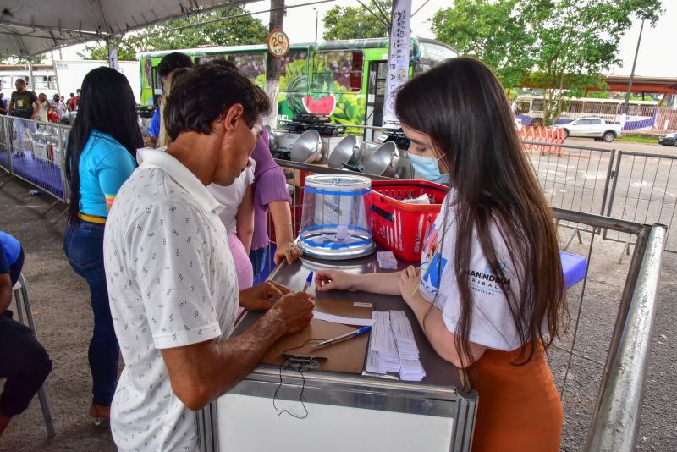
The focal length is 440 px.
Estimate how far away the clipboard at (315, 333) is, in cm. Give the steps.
Opposite edges: (264, 357), (363, 368)
Real size: about 28.1 cm
Size in pixels = sqrt((363 - 264)^2 + (368 - 357)^2) = 100 px
Depth = focal length * real size / size in pixels = 440 * 28.1 / 100 = 123.6 cm
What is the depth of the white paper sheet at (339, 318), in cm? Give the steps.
Opposite edges: (313, 315), (373, 323)
Real size: about 19.6 cm
Size in pixels = sqrt((373 - 313)^2 + (323 - 315)^2) = 61 px
Depth = focal length * real size / size in pixels = 440 * 19.6 / 61 = 141.4 cm
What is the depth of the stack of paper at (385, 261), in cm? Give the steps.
Opposite edges: (377, 260), (397, 260)
Real size: about 9.1 cm
Size in pixels = 397 - 377 = 20 px
Depth = focal length * real size / size in pixels = 440 * 9.1 / 20 = 200.2 cm
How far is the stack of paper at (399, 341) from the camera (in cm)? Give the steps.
Opposite edges: (401, 310), (401, 379)
Real size: about 19.5 cm
Size in pixels = 379 - 310 = 69 px
Depth = focal length * real size / size in pixels = 440 * 19.5 / 69 = 124.3 cm
